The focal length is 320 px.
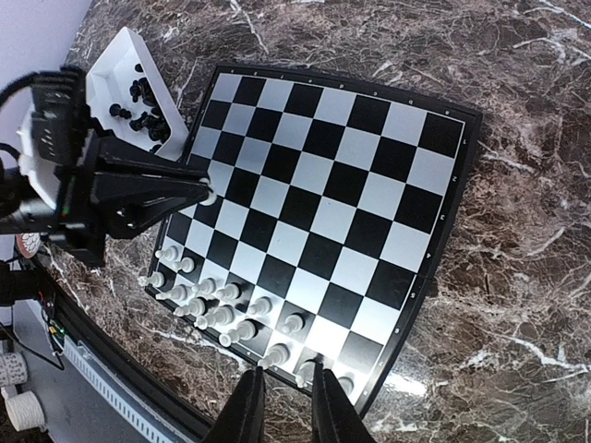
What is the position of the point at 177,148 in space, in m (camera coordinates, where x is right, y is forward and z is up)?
(-0.122, 0.332, 0.083)

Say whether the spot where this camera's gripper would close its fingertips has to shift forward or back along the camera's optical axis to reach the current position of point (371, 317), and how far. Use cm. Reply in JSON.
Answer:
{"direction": "forward", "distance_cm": 14.9}

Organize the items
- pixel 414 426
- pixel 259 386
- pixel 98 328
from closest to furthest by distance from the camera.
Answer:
pixel 259 386
pixel 414 426
pixel 98 328

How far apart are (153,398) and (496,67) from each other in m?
0.552

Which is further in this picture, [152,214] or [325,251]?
[325,251]

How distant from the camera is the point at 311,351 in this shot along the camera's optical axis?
26.1 cm

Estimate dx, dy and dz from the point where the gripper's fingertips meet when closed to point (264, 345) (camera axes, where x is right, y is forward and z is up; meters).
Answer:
(-0.021, 0.187, -0.063)

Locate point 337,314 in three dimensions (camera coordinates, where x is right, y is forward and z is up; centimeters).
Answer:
(4.2, 25.4, -7.7)

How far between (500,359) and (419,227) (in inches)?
5.45

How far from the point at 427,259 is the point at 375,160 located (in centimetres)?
9.0

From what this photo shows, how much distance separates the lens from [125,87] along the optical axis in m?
0.415

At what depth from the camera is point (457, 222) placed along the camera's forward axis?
233mm

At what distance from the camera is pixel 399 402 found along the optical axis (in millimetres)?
241

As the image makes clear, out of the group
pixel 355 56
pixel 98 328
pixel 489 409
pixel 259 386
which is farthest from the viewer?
pixel 98 328

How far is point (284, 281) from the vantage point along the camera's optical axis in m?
0.275

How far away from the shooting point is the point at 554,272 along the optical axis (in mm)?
194

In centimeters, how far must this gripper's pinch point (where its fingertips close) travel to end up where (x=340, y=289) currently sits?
16.7

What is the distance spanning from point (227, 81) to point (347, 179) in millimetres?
172

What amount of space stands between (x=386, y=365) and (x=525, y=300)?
5.12 inches

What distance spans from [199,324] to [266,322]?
0.068 meters

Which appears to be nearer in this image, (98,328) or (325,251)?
(325,251)

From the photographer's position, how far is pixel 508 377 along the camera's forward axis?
20.3cm

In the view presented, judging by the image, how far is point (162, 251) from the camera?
317 millimetres

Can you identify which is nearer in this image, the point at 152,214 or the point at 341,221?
the point at 152,214

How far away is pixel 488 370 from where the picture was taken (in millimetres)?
212

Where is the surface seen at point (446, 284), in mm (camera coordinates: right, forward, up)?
(131, 234, -51)

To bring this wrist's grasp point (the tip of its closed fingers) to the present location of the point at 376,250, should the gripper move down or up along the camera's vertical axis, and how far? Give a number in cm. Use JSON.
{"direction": "up", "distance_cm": 2.9}
